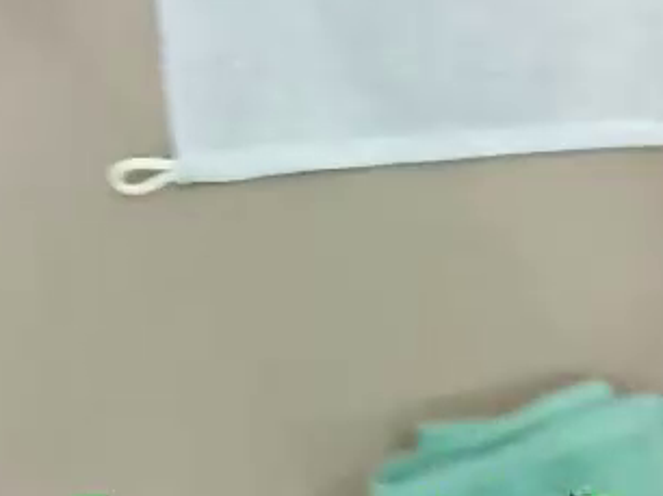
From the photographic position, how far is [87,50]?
1.483 ft

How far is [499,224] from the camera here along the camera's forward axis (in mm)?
454

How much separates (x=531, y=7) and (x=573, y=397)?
248 mm

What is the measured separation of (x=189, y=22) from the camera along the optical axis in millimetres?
461

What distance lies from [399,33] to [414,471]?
259 millimetres

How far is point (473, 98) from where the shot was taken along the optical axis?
0.467 m

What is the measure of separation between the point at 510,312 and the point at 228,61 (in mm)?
222

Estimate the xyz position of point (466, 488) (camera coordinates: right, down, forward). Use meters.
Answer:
(0.071, 0.125, 0.392)

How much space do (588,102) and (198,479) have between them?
1.074ft

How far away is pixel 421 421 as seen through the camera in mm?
428

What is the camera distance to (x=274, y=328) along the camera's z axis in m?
0.430

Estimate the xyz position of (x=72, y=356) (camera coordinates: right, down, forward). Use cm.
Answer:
(-14.4, 5.9, 41.7)

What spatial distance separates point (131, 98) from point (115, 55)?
0.031 m

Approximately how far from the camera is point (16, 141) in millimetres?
437

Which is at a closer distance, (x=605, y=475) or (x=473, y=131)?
(x=605, y=475)

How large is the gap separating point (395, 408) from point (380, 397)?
0.010 metres

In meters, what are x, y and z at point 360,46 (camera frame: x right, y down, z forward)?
(0.018, -0.123, 0.468)

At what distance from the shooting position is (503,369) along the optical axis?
0.438 m

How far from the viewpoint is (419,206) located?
0.451 m

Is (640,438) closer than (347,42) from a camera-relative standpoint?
Yes
